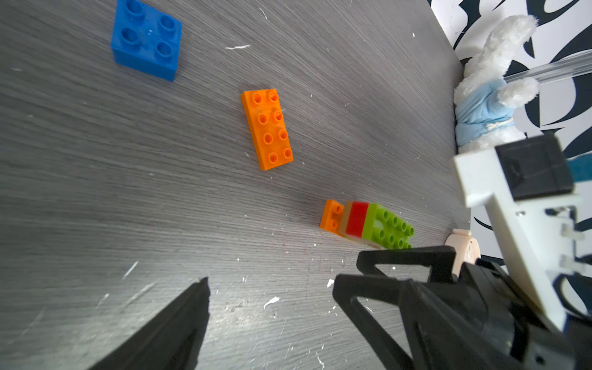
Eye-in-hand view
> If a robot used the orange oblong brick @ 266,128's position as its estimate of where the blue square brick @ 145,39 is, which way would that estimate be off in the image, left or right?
right
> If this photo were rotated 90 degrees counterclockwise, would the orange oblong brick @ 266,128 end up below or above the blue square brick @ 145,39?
above
